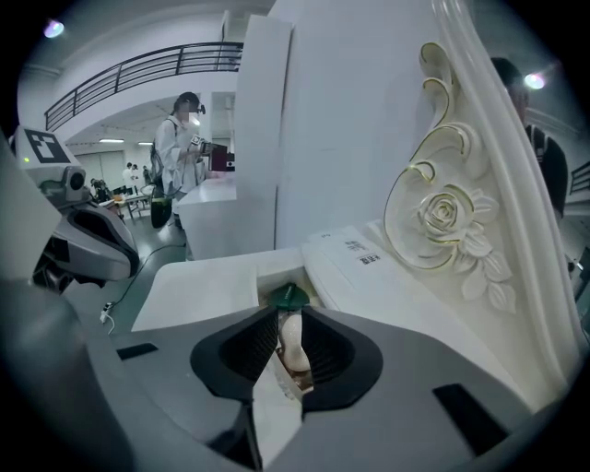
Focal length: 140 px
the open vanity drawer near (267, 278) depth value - 18 centimetres
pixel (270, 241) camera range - 100 centimetres
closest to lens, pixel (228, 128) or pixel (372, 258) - pixel (372, 258)
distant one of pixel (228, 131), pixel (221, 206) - pixel (228, 131)
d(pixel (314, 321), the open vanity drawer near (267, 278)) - 11 centimetres
